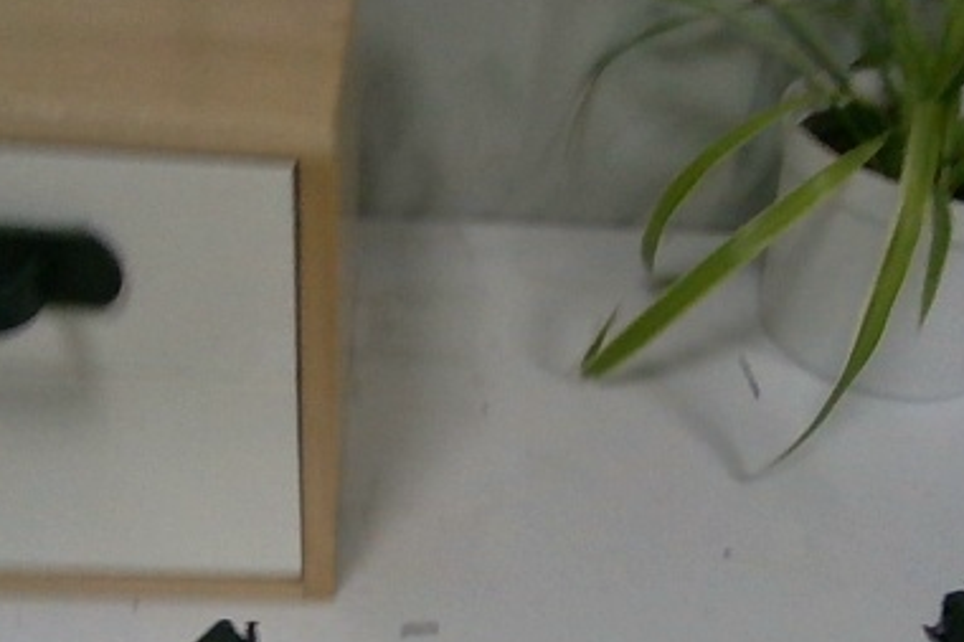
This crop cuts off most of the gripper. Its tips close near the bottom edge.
The horizontal offset in the image from the tool tip to the potted plant near column 922, row 237 is 20.4 centimetres to the right.
Along where the gripper points, the separation between its tips and the potted plant near column 922, row 237 is 36.9 centimetres.
